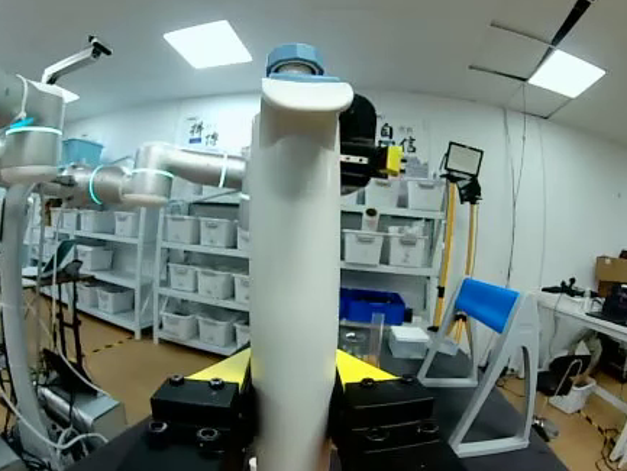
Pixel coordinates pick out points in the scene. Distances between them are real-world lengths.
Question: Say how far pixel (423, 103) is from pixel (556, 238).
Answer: 76.1 in

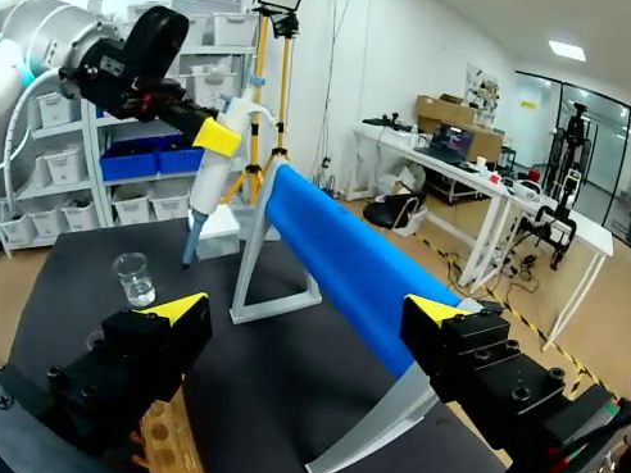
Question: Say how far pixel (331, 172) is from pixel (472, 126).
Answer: 81.4 in

